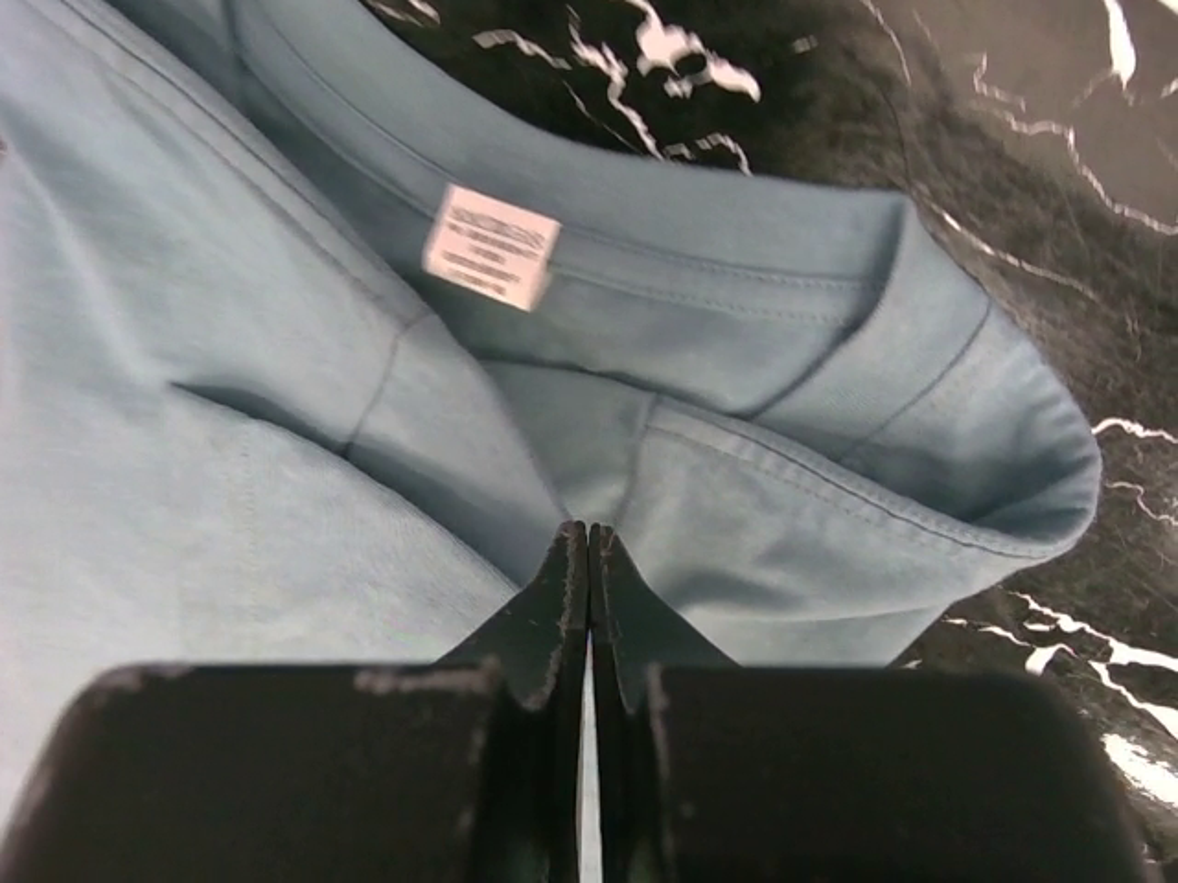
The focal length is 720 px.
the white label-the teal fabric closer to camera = The white label.
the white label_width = 2.6 cm.
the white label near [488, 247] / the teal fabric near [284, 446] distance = 7.9 cm.
